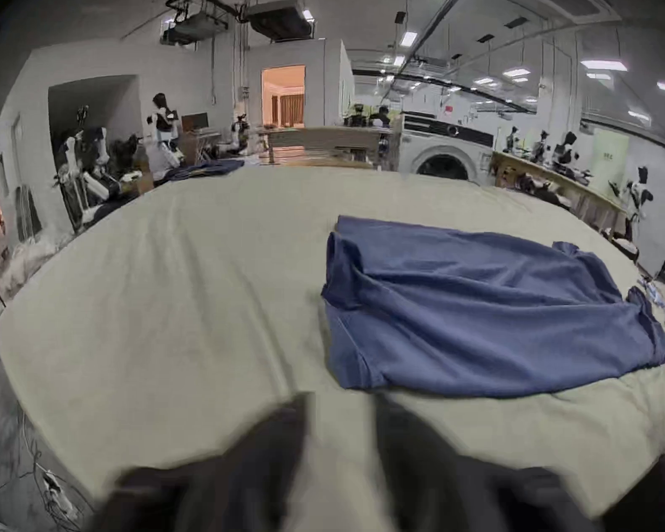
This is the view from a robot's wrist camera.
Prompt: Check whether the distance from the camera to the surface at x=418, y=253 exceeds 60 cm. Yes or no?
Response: no

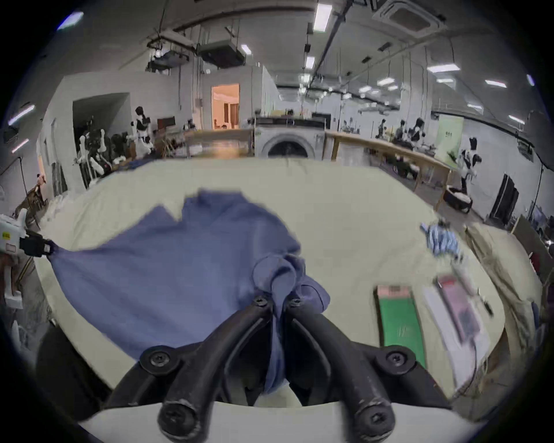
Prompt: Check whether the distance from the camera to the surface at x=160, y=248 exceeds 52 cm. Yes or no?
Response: no

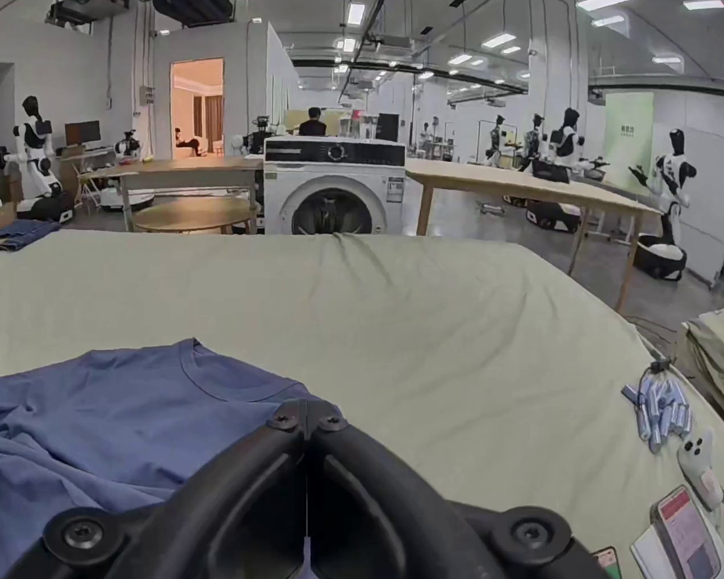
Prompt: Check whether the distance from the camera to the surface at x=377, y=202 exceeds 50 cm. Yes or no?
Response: yes

